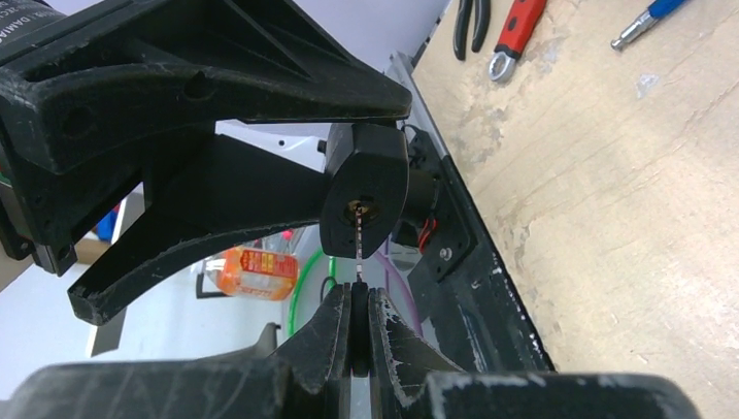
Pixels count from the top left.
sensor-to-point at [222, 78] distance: 0.13 m
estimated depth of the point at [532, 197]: 0.39 m
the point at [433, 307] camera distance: 0.48 m
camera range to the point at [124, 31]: 0.12 m
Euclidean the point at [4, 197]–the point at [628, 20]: 0.39 m
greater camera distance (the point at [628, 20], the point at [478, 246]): the point at [478, 246]
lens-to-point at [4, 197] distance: 0.12 m
